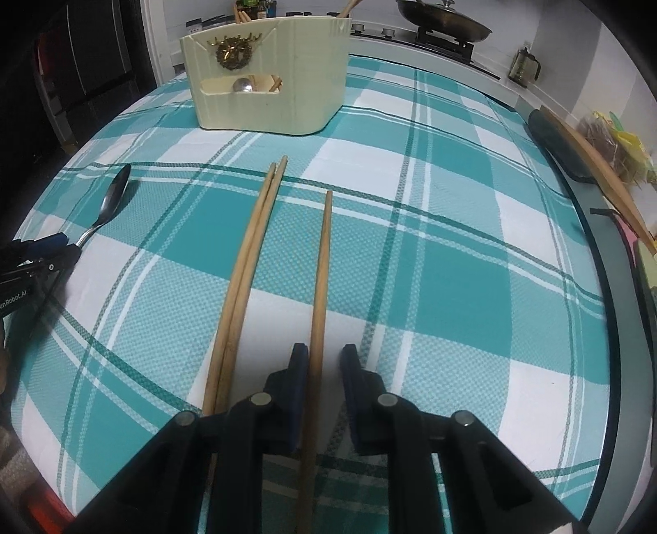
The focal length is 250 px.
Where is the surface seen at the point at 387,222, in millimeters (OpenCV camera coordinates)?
(44, -43, 170)

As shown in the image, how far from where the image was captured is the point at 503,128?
299 millimetres

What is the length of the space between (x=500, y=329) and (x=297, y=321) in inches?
5.17

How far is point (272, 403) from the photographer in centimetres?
7.0

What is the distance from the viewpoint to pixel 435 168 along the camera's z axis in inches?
8.15

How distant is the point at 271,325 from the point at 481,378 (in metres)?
0.127

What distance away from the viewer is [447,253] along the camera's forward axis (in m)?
0.161

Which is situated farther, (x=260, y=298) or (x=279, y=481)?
(x=260, y=298)

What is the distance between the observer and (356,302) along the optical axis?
0.142 meters

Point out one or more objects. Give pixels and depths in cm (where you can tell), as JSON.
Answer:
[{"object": "lidded pan", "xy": [444, 20]}, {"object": "single chopstick", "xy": [322, 267], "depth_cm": 15.1}]

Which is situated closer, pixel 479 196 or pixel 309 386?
pixel 309 386

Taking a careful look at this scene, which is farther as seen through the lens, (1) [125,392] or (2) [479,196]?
(2) [479,196]

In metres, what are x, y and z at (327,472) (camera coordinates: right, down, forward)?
(0.002, 0.093, 0.099)

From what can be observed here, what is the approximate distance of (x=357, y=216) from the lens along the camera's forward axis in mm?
172

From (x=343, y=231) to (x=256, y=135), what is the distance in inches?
6.08

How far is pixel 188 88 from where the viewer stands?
0.329m

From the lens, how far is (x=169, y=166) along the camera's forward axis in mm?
200

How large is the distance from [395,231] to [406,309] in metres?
0.058
